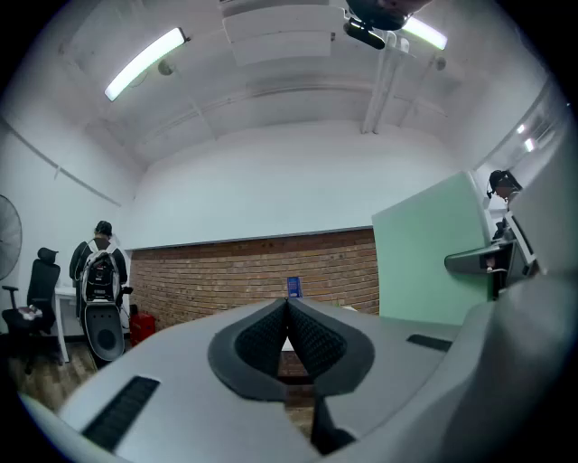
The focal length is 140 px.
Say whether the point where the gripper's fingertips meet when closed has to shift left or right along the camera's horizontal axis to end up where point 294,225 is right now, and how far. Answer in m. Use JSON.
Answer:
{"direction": "right", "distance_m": 0.051}

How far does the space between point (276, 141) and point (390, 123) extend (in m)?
1.805

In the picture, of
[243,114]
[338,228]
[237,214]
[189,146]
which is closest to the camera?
[338,228]

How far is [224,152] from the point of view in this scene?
1549mm

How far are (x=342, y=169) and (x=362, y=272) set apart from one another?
1.050m

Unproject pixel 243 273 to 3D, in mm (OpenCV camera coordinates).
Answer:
(-420, 395, 1224)

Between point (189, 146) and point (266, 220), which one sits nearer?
point (266, 220)

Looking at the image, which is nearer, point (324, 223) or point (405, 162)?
point (324, 223)

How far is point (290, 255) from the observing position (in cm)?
124.2

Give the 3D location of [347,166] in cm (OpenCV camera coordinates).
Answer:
(63.5, -69.6, 131.5)

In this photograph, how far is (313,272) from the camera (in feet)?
3.860

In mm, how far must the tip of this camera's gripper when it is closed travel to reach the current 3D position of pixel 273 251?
1173

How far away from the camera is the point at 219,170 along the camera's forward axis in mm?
1450

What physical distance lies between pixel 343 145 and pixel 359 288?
1.601 m

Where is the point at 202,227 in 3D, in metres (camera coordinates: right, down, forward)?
(-0.859, -0.043, 1.247)

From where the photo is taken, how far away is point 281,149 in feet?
4.791

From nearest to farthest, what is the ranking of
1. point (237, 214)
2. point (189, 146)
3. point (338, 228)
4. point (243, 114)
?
point (338, 228) < point (237, 214) < point (243, 114) < point (189, 146)

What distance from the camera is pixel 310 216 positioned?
118.1cm

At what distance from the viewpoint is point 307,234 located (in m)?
1.289

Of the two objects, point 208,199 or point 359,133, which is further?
point 359,133

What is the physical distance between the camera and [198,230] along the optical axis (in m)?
1.244

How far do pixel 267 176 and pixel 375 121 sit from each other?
64.76 inches

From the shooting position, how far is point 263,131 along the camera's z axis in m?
1.615

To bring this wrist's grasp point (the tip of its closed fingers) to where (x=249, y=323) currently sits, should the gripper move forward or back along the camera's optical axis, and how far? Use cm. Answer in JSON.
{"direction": "back", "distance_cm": 4.2}

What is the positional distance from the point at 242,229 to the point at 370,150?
173.5 centimetres

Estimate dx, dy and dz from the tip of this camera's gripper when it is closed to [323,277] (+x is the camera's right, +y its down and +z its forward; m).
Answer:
(0.309, 0.350, 1.045)

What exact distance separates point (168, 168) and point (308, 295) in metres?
2.623
